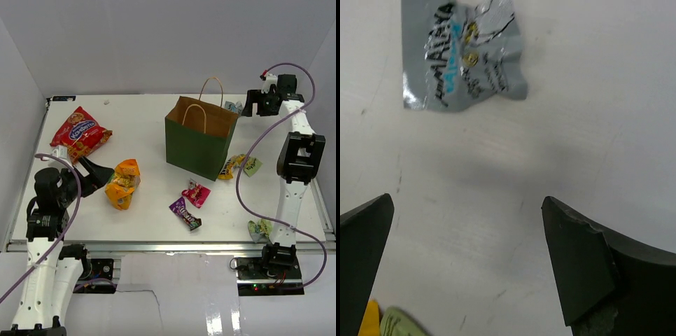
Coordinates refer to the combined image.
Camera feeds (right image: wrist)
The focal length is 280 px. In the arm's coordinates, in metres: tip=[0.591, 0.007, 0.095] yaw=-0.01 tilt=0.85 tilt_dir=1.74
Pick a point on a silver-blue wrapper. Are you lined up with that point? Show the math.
Silver-blue wrapper: at (461, 52)
Where the gripper would land if it went straight down: (489, 187)
Error right in the image ≈ -0.020 m
Error up in the image ≈ 0.105 m
Image right, in the arm's axes = (cos(yaw), sin(yaw)) = (cos(-0.01), sin(-0.01)) = (1.000, -0.010)
Image up, in the arm's axes = (-sin(yaw), cos(yaw)) = (0.010, 1.000)
Move = error right × image right + error up × image up = -0.020 × (1.000, -0.010) + 0.105 × (0.010, 1.000) = (-0.019, 0.105) m
Goal = tip + move = (0.591, 0.007) + (-0.019, 0.105) = (0.572, 0.112) m
Distance to move = √((-0.019)² + 0.105²) = 0.107 m
Lined up (within 0.02 m)? 0.107 ≥ 0.02, so no
